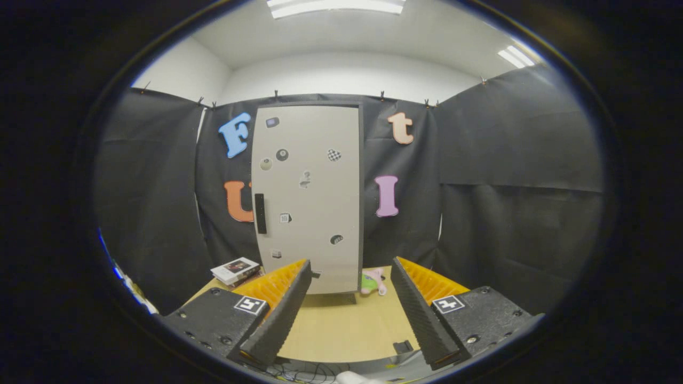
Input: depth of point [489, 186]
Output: Roughly 798 millimeters
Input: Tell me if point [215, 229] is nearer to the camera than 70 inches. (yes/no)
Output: Yes
